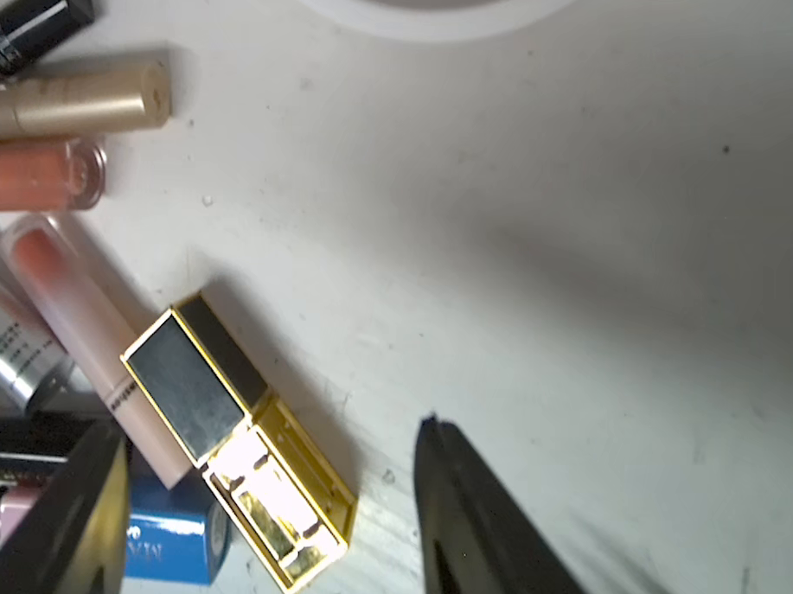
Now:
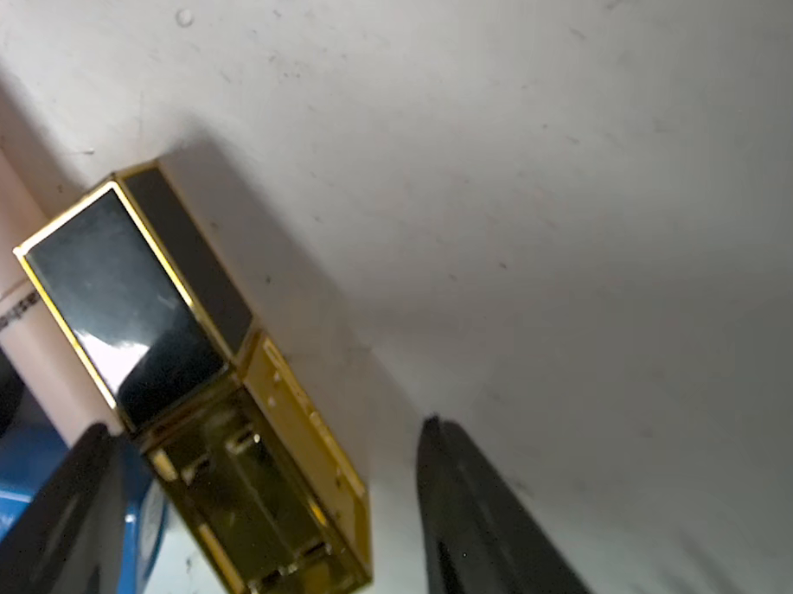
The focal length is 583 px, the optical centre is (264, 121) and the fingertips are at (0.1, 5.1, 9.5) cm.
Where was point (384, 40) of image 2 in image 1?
[326, 199]
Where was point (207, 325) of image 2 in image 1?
[233, 391]
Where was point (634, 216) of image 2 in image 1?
[498, 294]
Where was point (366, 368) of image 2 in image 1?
[344, 416]
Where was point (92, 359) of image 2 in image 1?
[169, 420]
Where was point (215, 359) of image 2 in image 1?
[239, 412]
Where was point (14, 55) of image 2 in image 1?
[110, 236]
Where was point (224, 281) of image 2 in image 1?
[247, 364]
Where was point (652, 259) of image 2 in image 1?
[515, 321]
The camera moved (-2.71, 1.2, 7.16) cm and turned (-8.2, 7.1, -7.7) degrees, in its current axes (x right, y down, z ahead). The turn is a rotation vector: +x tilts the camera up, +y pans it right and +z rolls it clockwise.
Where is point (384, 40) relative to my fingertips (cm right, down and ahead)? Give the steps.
In image 1: (326, 199)
Lens distortion: small
Corrected for the turn = (326, 199) rotated by (8.2, -7.1, 7.7) degrees = (248, 118)
Parallax in x = 248 - 384 = -136 px
Pixels from centre = 248 - 264 = -16 px
Depth = (focal length × move right - pixels from centre × move ahead) / parallax = (583 × (-2.71) - (-16) × 7.16) / (-136) = (-1579.93 - (-114.56)) / (-136) = -1465.37 / (-136) = 10.8 cm
Right of the camera = (x - centre x) × depth / focal length = (384 - 264) × 10.8 / 583 = 2.2 cm
Down from the camera = (y - centre y) × depth / focal length = (40 - 121) × 10.8 / 583 = -1.5 cm
Offset = (right, down, depth) - fingertips = (2.2, -1.5, 10.8) - (0.1, 5.1, 9.5) = (2.1, -6.6, 1.3) cm
Is that point where the fingertips would close? no
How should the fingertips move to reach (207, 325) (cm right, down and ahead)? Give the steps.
In image 1: (233, 391)
Lens distortion: small
Corrected for the turn = (233, 391) rotated by (8.2, -7.1, 7.7) degrees = (134, 288)
Parallax in x = 134 - 207 = -73 px
Pixels from centre = 134 - 264 = -130 px
Depth = (focal length × move right - pixels from centre × move ahead) / parallax = (583 × (-2.71) - (-130) × 7.16) / (-73) = (-1579.93 - (-930.8)) / (-73) = -649.13 / (-73) = 8.9 cm
Right of the camera ≈ -0.9 cm
Down from the camera ≈ 2.9 cm
Offset = (right, down, depth) - fingertips = (-0.9, 2.9, 8.9) - (0.1, 5.1, 9.5) = (-1.0, -2.2, -0.6) cm
Is that point where the fingertips would close? no
